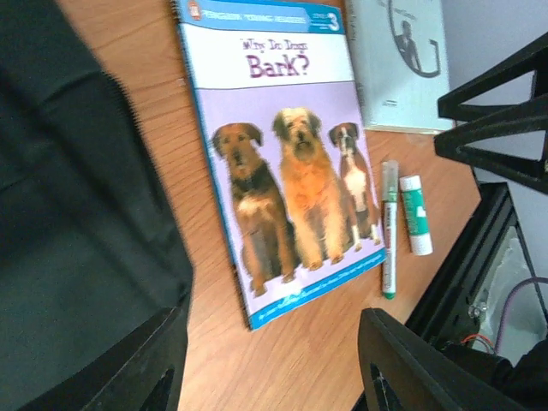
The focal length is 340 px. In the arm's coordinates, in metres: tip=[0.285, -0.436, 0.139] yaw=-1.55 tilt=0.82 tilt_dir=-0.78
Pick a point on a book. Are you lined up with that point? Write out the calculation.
Book: at (269, 68)
Spot straight below the gripper: (164, 291)
Offset right in the image ≈ 0.082 m
Offset up in the image ≈ 0.154 m
Image right, in the arm's axes = (cos(yaw), sin(yaw)) = (cos(-1.55), sin(-1.55)) = (0.021, -1.000)
Image up, in the arm's axes = (-sin(yaw), cos(yaw)) = (1.000, 0.021)
Move = offset right × image right + offset up × image up = 0.082 × (0.021, -1.000) + 0.154 × (1.000, 0.021) = (0.156, -0.079) m
Target = tip + move = (0.285, -0.436) + (0.156, -0.079) = (0.441, -0.515) m
Distance to move = √(0.156² + (-0.079)²) = 0.175 m
Lined up (within 0.02 m)? 0.175 ≥ 0.02, so no
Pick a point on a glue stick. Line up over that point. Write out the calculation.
Glue stick: at (409, 184)
Spot straight below the gripper: (164, 291)
Offset right in the image ≈ 0.256 m
Offset up in the image ≈ 0.084 m
Image right, in the arm's axes = (cos(yaw), sin(yaw)) = (cos(-1.55), sin(-1.55)) = (0.021, -1.000)
Image up, in the arm's axes = (-sin(yaw), cos(yaw)) = (1.000, 0.021)
Move = offset right × image right + offset up × image up = 0.256 × (0.021, -1.000) + 0.084 × (1.000, 0.021) = (0.089, -0.254) m
Target = tip + move = (0.285, -0.436) + (0.089, -0.254) = (0.374, -0.690) m
Distance to move = √(0.089² + (-0.254)²) = 0.269 m
Lined up already (within 0.02 m)? 0.269 ≥ 0.02, so no
